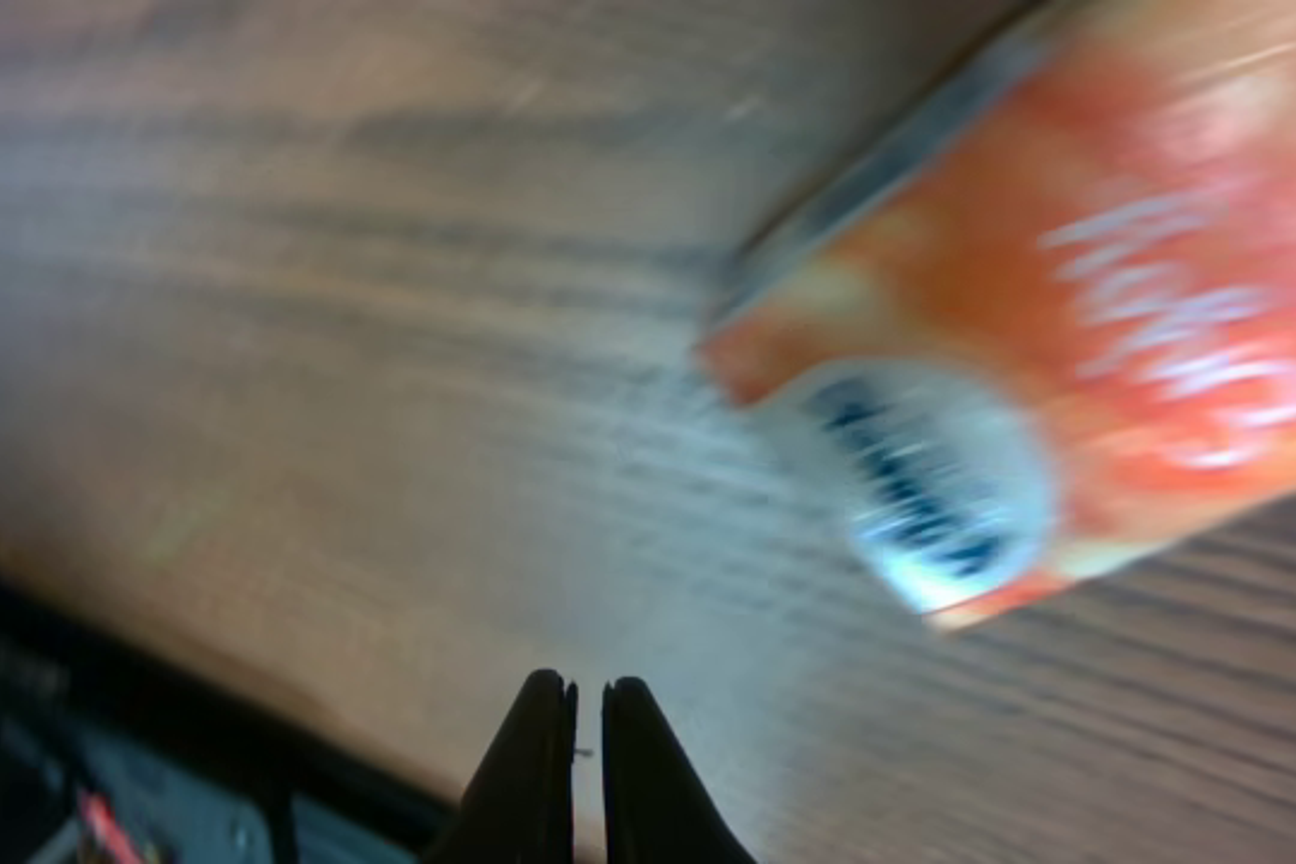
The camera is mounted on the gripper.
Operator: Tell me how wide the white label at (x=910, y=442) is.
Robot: 2.4 centimeters
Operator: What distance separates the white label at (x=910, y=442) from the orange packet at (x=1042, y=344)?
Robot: Straight line: 1.8 centimeters.
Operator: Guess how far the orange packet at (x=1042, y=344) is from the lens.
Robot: I'd say 8.1 centimeters.
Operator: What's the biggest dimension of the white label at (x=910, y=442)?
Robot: I'd say 3.4 centimeters.
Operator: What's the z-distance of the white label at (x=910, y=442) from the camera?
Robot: About 9.1 centimeters.
